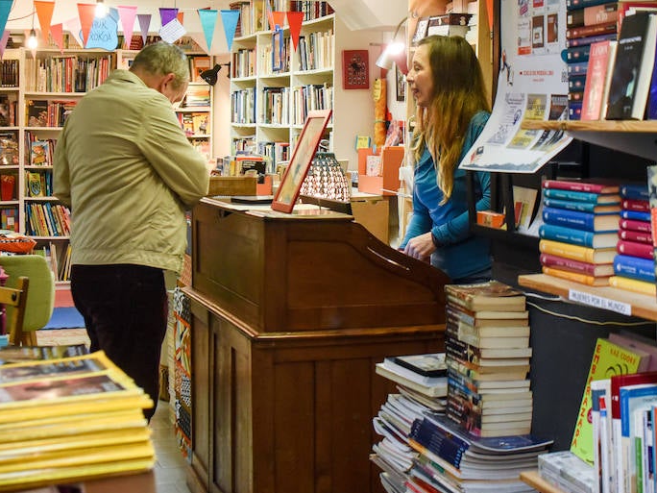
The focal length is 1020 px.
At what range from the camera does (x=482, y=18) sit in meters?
5.00

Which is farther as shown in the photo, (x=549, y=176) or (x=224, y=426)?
(x=224, y=426)

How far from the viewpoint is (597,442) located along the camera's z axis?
2.15 metres

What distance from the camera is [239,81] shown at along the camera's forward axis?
936 centimetres

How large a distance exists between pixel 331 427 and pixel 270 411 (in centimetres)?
22

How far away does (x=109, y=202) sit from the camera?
366cm

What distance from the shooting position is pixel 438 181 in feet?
10.7

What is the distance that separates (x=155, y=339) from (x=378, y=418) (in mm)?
1035

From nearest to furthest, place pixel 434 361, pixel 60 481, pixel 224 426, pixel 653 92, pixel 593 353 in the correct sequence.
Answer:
pixel 60 481, pixel 653 92, pixel 593 353, pixel 434 361, pixel 224 426

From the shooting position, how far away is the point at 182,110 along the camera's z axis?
1081 cm

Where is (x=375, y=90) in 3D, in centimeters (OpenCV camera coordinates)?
(33, -109, 710)

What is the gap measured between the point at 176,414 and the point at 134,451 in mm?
3239

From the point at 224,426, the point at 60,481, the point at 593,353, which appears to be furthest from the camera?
the point at 224,426

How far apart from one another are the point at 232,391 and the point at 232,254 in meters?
0.49

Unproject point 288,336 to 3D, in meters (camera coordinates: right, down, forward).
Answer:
(-0.13, 0.29, 3.38)

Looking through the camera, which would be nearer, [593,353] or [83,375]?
[83,375]

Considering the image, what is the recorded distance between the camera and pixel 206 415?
4.09 metres

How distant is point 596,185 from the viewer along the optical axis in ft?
7.33

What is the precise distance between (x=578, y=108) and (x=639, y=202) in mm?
327

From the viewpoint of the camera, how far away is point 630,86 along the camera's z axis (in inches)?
81.3

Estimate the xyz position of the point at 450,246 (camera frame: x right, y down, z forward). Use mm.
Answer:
(398, -1, 3314)

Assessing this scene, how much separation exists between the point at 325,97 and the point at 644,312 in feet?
18.2

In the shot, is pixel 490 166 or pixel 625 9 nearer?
pixel 625 9
